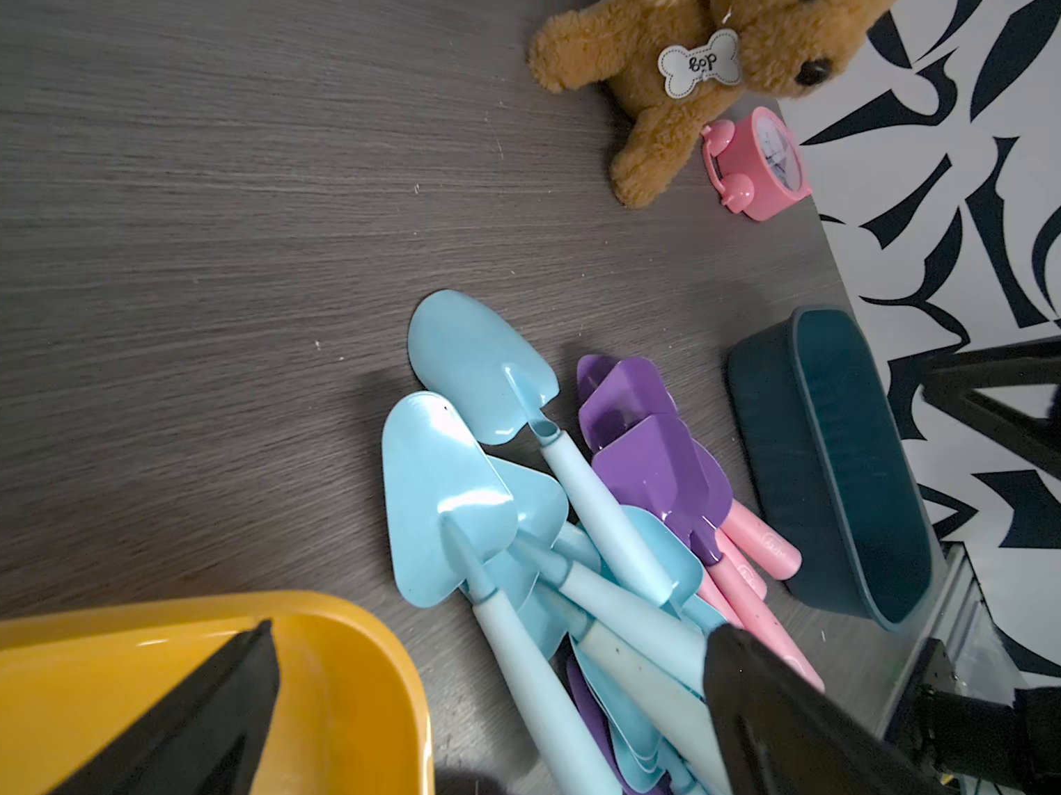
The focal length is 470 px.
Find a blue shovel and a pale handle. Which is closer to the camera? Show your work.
Blue shovel: pixel (449, 499), depth ≈ 21.9 cm
Pale handle: pixel (583, 777), depth ≈ 19.1 cm
Depths: 19.1 < 21.9
Closer to the camera: pale handle
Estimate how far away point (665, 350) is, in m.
0.376
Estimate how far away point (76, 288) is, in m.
0.177
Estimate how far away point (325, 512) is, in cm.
20.7
